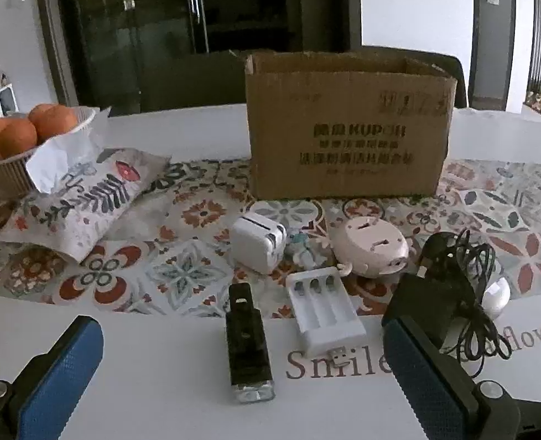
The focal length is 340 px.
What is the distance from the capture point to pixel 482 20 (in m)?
2.739

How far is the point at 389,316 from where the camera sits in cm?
23.8

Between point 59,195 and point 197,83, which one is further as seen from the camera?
point 197,83

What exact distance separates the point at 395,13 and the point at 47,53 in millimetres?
1725

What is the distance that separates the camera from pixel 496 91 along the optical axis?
110.74 inches

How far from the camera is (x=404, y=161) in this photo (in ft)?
1.185

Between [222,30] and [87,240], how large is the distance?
154.2 centimetres

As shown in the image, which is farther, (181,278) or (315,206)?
(315,206)

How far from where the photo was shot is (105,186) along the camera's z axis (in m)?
0.355

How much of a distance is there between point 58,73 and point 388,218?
178.0 centimetres

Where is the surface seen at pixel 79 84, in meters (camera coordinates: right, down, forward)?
(-1.037, -0.751, 1.552)

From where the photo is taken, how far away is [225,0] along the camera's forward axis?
1413 millimetres

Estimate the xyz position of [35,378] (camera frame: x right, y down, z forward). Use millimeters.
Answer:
(-59, 41, 65)

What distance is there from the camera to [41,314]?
26.2 cm

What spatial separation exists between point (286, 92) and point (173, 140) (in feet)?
1.089

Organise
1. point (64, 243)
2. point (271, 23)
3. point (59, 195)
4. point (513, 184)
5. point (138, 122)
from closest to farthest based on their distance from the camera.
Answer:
point (64, 243) < point (59, 195) < point (513, 184) < point (138, 122) < point (271, 23)

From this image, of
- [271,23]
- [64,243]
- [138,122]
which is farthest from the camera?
[271,23]

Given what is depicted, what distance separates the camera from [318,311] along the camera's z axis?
260 mm

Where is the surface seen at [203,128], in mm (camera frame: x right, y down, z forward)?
(-125, -174, 620)

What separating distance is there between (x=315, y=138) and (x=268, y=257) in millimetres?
138

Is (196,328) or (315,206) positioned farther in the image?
(315,206)

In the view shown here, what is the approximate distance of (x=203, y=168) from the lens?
482 millimetres

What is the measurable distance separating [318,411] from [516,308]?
20.7cm
